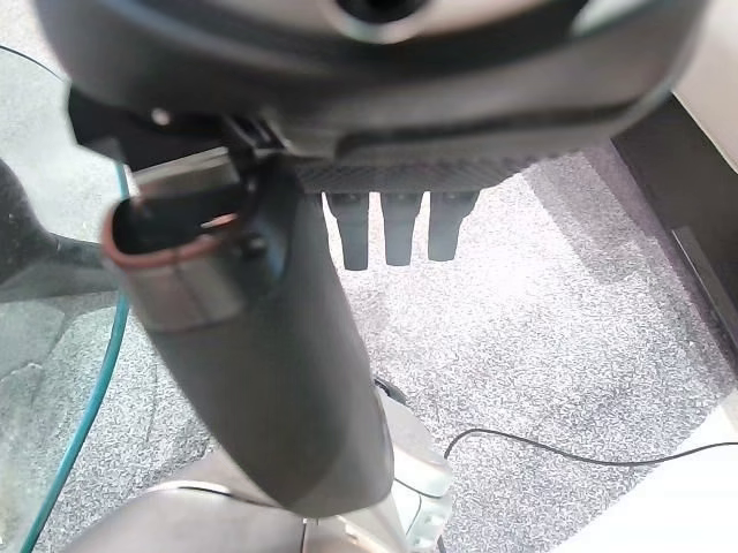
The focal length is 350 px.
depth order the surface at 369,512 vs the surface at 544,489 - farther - The surface at 544,489
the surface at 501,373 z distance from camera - 57.7 cm
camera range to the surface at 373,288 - 60.2 cm
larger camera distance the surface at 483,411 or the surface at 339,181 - The surface at 483,411
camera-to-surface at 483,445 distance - 56.1 cm
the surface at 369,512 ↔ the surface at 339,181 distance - 13.5 cm
